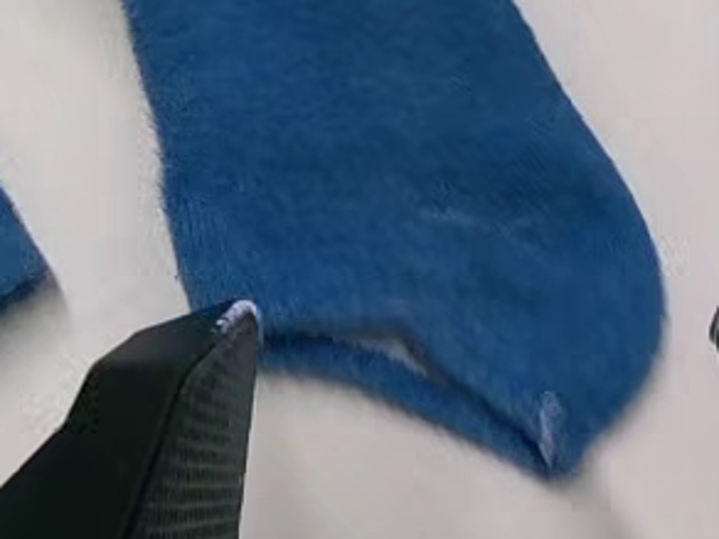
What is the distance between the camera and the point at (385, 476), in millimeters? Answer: 166 millimeters, roughly.
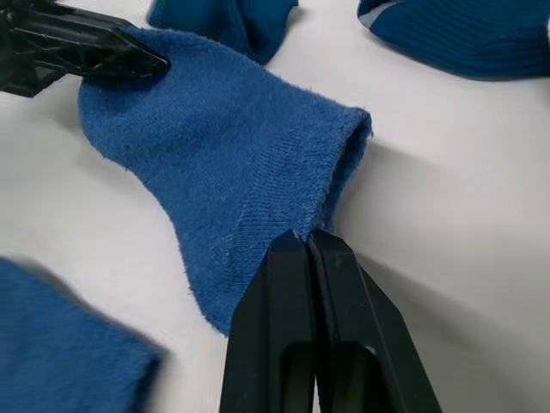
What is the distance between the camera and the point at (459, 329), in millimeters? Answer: 105 millimeters, roughly.
